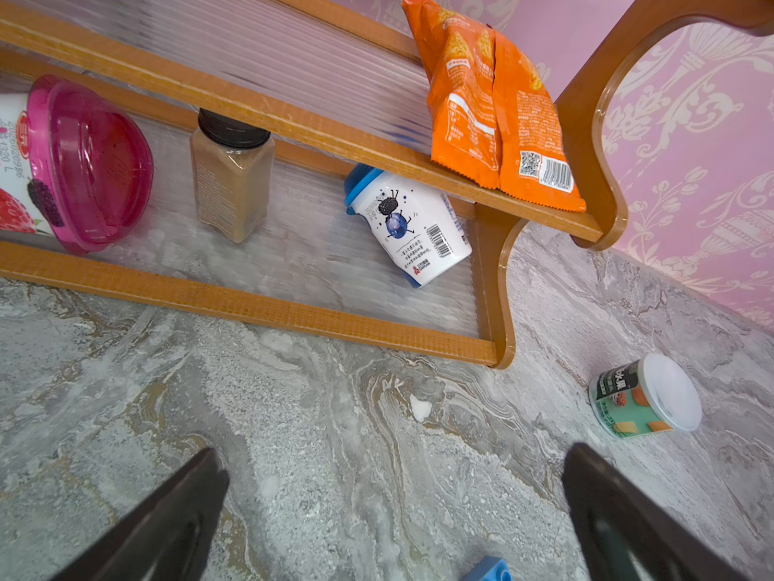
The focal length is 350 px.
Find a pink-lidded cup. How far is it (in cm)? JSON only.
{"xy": [39, 161], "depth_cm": 18.9}
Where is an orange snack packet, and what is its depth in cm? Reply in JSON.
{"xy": [456, 46], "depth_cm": 21.5}
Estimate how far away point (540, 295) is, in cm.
43.3
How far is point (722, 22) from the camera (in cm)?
20.1
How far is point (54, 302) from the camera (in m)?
0.23
